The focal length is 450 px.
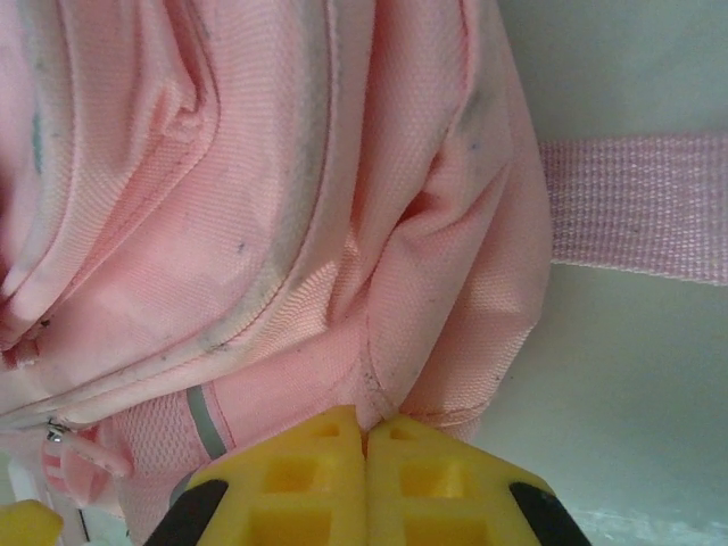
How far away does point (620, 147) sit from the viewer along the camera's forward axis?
0.277 ft

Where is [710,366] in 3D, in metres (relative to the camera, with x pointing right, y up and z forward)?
(0.065, -0.018, 0.083)

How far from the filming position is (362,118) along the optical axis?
73 millimetres

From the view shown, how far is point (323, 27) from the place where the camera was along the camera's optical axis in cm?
6.5

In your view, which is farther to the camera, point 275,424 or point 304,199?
point 275,424

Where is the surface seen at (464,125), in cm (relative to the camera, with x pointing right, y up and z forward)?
(1.6, 2.3, 6.8)

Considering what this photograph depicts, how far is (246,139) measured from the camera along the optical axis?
0.261 ft

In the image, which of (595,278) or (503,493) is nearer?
(503,493)

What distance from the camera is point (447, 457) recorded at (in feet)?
0.235

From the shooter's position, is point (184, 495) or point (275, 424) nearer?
point (184, 495)

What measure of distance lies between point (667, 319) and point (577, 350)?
0.019m

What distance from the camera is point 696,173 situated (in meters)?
0.078

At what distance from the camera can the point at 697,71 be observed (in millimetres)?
76

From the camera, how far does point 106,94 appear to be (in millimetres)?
85

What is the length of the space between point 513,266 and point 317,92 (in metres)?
0.046

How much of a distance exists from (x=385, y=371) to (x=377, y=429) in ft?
0.037

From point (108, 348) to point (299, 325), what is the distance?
67 millimetres
